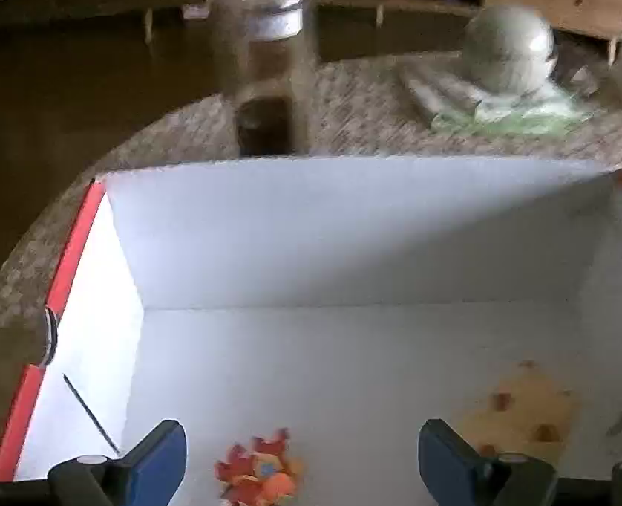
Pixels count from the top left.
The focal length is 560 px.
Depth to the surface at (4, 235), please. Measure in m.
1.208

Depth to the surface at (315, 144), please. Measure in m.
0.462

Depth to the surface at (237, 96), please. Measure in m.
0.343

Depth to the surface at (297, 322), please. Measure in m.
0.326

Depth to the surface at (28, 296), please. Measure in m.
0.354

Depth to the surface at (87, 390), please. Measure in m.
0.234

